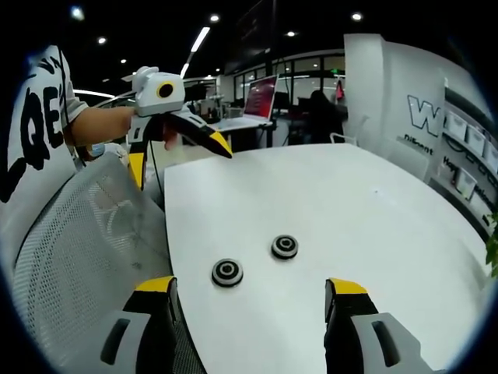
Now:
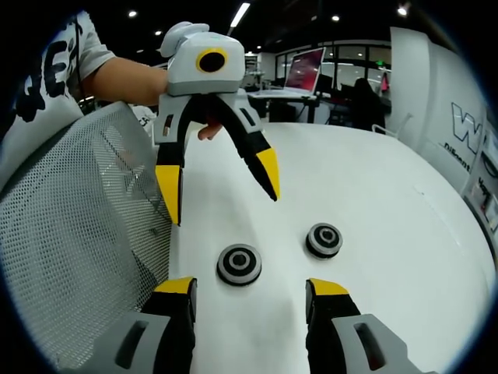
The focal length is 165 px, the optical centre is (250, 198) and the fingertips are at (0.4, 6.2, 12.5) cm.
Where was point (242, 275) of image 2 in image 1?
[231, 278]
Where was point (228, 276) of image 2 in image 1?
[220, 281]
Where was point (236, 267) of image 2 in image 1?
[226, 274]
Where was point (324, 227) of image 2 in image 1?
[282, 238]
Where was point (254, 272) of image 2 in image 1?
[239, 275]
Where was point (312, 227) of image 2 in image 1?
[274, 239]
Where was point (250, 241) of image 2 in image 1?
[231, 255]
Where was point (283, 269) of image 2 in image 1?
[258, 271]
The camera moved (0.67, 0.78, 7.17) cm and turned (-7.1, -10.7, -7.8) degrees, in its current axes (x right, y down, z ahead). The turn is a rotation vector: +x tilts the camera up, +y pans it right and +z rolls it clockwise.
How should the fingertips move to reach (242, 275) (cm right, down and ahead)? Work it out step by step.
Same point in image 1: (231, 278)
Lens distortion: too large to triangulate
Depth ≈ 13.5 cm
Right of the camera ≈ -0.7 cm
Down from the camera ≈ 6.8 cm
From the fingertips = (right, down, depth) − fingertips = (-0.7, 6.8, 13.5) − (0.4, 6.2, 12.5) = (-1.1, 0.6, 1.0) cm
Is that point where the fingertips would close? maybe
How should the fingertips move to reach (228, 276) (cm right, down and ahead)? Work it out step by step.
Same point in image 1: (220, 281)
Lens distortion: too large to triangulate
Depth ≈ 13.3 cm
Right of the camera ≈ -2.0 cm
Down from the camera ≈ 6.9 cm
From the fingertips = (right, down, depth) − fingertips = (-2.0, 6.9, 13.3) − (0.4, 6.2, 12.5) = (-2.4, 0.7, 0.8) cm
Is that point where the fingertips would close? maybe
